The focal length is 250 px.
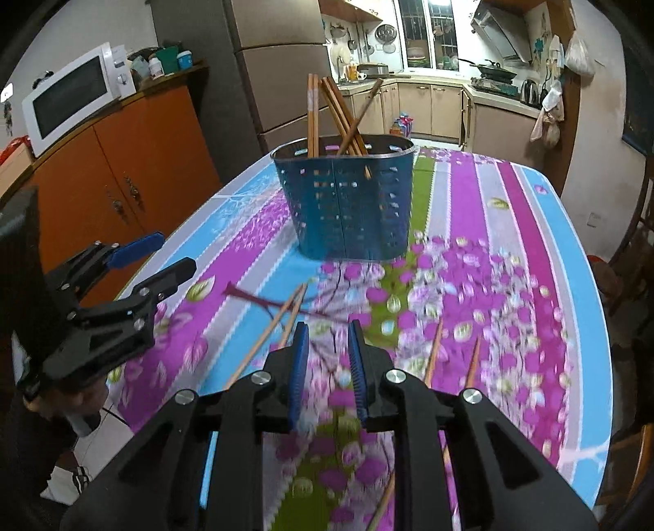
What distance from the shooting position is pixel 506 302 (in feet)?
0.776

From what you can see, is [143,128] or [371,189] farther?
[143,128]

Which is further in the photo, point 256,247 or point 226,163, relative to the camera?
point 226,163

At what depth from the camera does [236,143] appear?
2.977ft

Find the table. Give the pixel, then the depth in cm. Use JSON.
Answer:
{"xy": [531, 228], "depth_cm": 30.9}

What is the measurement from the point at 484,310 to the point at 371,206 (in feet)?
0.557

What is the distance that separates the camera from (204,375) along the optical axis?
0.779ft

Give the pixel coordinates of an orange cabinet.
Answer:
(123, 163)

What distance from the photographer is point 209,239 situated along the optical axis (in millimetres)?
416

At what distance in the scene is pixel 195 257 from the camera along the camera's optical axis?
0.387 metres

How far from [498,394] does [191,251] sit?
0.486 m

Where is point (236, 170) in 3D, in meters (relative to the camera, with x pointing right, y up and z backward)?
(-0.416, 0.450, -1.020)

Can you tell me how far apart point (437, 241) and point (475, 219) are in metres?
0.093

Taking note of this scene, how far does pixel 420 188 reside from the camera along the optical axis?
0.423 m

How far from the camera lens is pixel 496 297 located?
245 mm

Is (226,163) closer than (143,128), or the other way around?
(143,128)

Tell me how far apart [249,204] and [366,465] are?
0.472 m

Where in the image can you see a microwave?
(74, 98)

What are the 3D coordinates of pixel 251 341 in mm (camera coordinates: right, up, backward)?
(-85, -79, -261)

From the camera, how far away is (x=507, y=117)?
99.8cm
